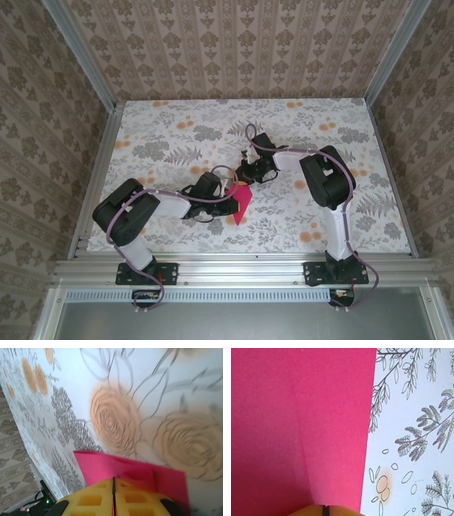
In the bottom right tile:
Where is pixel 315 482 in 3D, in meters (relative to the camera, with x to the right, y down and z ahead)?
(-0.010, 0.017, 0.095)

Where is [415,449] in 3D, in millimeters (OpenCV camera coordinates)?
(38, 9, 149)

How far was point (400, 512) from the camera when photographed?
0.144 m

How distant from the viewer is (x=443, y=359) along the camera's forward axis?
0.539ft

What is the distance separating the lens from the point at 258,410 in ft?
0.246

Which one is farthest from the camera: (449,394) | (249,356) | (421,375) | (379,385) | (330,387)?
(449,394)

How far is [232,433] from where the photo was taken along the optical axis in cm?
7.0

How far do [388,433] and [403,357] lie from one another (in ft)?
0.120

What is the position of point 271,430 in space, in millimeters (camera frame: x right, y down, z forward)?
(-21, -1, 79)

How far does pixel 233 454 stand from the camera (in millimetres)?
71

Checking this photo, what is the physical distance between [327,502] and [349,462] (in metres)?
0.017

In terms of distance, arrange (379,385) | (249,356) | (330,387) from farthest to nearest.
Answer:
(379,385) → (330,387) → (249,356)

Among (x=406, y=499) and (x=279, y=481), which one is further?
(x=406, y=499)

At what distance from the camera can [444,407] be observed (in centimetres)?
17.2

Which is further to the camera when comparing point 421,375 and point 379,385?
point 421,375

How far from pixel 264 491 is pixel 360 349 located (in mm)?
63

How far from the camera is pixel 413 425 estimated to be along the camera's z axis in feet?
0.475

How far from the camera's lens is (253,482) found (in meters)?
0.076

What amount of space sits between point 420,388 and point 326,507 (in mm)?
87

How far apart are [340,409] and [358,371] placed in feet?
0.058

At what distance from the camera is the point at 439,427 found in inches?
6.68

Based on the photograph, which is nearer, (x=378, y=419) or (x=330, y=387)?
(x=330, y=387)
